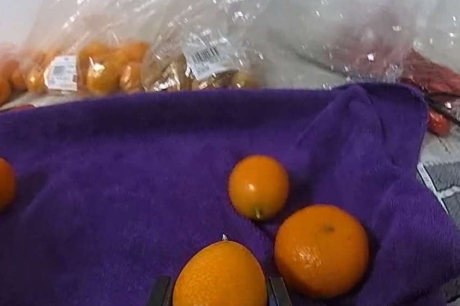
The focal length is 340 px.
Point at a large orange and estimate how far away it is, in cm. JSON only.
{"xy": [321, 247], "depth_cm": 13.0}
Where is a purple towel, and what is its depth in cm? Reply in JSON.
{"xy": [123, 182], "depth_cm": 20.9}
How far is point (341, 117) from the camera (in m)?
0.195
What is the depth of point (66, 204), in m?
0.199
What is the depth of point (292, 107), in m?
0.214
